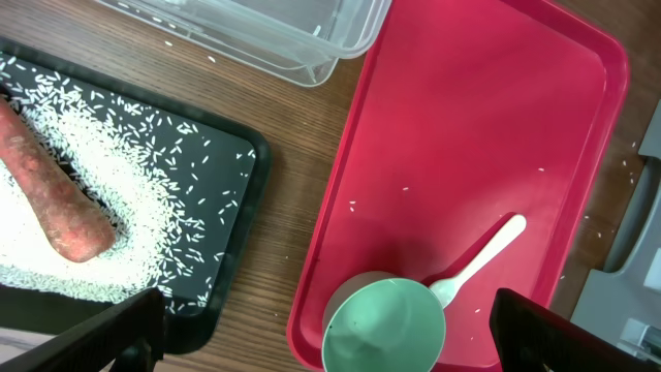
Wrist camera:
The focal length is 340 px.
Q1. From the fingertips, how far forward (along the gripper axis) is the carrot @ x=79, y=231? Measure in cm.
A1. 12.2 cm.

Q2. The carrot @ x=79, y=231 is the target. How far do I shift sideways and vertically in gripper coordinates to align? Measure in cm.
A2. Left: 17.5 cm, down: 5.7 cm.

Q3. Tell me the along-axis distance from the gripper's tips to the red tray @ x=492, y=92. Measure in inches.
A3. 10.9 in.

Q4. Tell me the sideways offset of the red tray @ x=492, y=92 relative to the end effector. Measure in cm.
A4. Right: 16.4 cm.

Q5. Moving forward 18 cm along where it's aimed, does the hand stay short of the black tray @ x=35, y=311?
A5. No.

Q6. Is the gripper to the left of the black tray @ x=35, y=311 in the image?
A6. No.

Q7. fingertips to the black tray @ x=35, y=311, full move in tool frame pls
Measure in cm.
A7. Left: 22.1 cm, down: 12.1 cm, forward: 11.1 cm.

